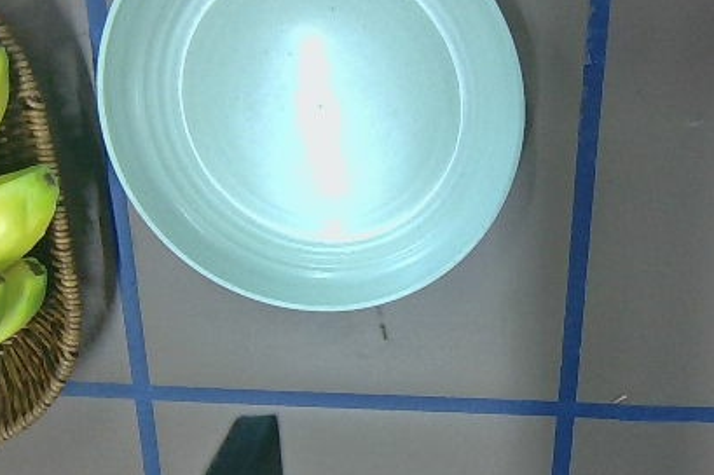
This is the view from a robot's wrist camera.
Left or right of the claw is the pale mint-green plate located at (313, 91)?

left

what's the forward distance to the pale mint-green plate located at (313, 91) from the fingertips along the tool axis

approximately 0.245 m

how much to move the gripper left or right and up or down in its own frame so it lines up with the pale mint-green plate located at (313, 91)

0.090 m left / 0.054 m up

